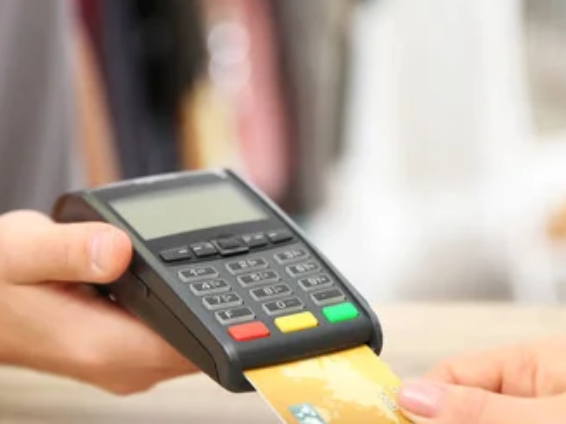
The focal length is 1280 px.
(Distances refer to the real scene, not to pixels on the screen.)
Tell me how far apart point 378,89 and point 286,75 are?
617mm

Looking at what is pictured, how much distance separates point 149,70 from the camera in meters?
2.34

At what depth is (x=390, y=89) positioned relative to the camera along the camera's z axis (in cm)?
314

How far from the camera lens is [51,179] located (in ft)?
4.07

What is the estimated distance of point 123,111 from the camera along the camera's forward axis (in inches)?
92.0

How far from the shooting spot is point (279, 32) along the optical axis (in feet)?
8.16

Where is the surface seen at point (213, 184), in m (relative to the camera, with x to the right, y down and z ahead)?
(-0.04, -0.02, 0.72)

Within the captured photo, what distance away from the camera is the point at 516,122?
116 inches

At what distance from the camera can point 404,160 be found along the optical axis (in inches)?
130

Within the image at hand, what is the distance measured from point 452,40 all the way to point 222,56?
933 mm

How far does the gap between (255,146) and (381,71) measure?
0.67m

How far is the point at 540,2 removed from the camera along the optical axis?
9.68 ft

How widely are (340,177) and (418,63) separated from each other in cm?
65

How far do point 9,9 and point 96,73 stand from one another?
1123mm

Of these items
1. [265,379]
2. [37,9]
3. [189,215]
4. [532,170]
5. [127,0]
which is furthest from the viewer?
[532,170]

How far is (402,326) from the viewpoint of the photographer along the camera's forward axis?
88cm

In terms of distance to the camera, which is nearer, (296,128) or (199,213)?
(199,213)

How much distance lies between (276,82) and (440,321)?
5.41 ft

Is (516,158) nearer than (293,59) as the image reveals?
No

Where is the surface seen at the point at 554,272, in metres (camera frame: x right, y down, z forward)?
(0.62, 0.14, 2.91)

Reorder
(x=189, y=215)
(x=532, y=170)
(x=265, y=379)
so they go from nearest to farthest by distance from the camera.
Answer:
(x=265, y=379)
(x=189, y=215)
(x=532, y=170)

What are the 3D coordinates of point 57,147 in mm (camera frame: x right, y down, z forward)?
(-219, -62, 1240)

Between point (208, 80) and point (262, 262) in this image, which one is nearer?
point (262, 262)
